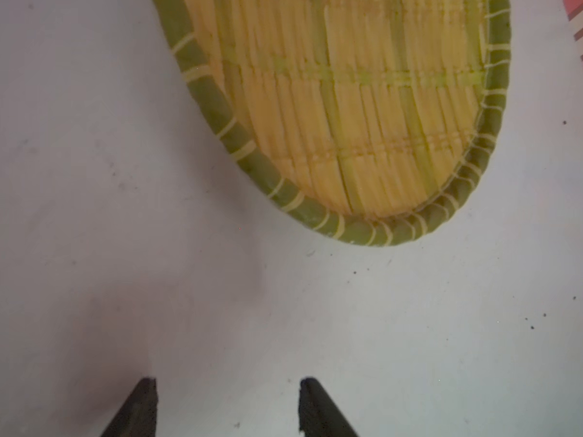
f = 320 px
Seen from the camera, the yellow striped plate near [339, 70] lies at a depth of 13.1 centimetres.
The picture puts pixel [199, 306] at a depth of 10.4 centimetres.
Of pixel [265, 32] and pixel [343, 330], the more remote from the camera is pixel [343, 330].
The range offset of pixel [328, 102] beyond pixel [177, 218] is 2.6 centimetres.
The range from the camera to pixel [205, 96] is 8.0 centimetres.
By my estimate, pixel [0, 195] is 6.9 centimetres from the camera.
